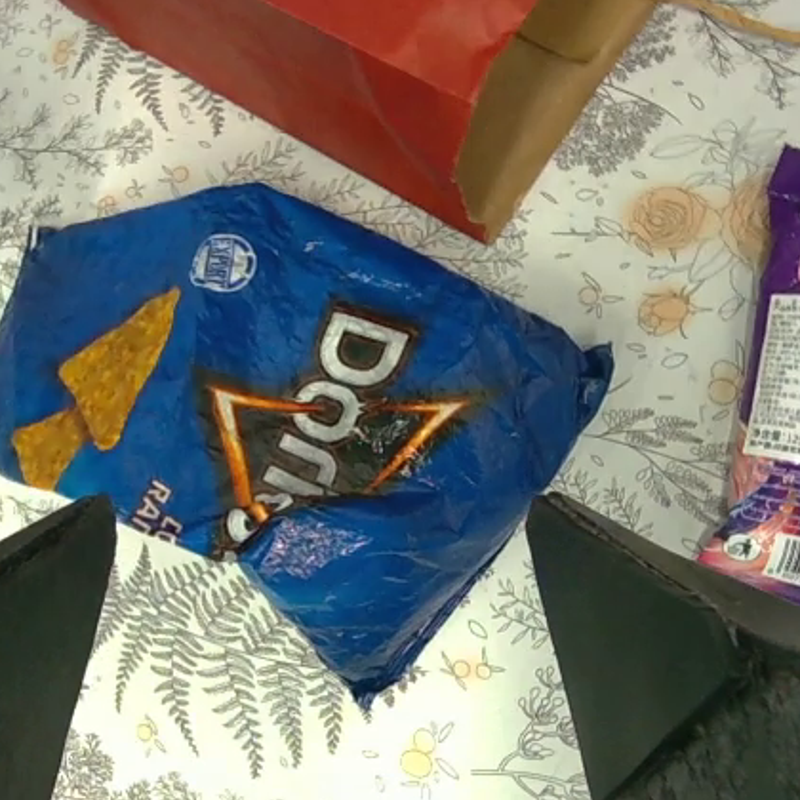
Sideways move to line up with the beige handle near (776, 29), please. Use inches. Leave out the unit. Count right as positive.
7.2
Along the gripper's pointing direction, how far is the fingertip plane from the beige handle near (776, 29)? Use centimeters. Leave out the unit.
23.0
